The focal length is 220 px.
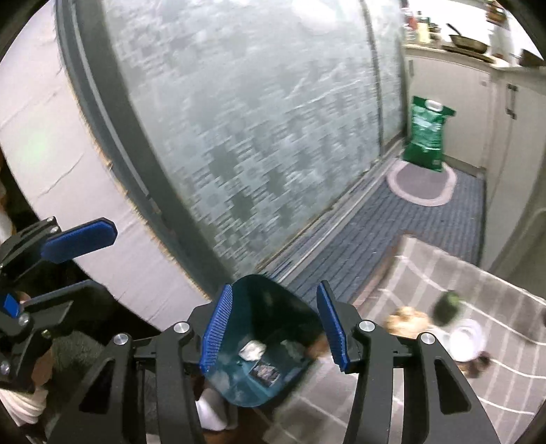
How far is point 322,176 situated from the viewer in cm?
66.1

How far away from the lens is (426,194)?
2.820 feet

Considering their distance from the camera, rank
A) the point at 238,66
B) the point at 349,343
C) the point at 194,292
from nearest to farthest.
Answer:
the point at 349,343 < the point at 238,66 < the point at 194,292

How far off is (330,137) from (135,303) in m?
0.676

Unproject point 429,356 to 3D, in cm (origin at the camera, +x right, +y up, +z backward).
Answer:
(5.6, -4.7, -4.9)

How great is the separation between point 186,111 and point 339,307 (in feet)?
1.224

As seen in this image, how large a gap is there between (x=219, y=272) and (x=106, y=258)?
0.941 feet

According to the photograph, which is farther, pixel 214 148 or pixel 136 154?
pixel 214 148

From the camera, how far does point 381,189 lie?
0.960 meters

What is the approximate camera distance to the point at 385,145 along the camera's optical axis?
0.967m

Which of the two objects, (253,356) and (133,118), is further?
(253,356)

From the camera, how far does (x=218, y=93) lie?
0.341 m

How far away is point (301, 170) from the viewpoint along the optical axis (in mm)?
580

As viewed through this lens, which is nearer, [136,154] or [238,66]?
[136,154]

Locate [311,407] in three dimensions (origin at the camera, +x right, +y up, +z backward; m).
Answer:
(0.029, -0.140, -0.116)

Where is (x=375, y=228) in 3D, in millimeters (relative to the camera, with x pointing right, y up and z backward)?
(412, -22, -800)

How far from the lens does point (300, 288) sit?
2.272ft

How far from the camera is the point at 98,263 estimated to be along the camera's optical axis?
0.260 m

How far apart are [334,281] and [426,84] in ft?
3.893

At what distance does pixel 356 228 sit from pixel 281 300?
52.3 cm

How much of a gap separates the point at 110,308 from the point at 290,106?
52.2cm

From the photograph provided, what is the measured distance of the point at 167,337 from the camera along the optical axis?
67mm

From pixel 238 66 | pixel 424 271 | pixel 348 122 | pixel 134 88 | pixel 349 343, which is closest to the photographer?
pixel 349 343
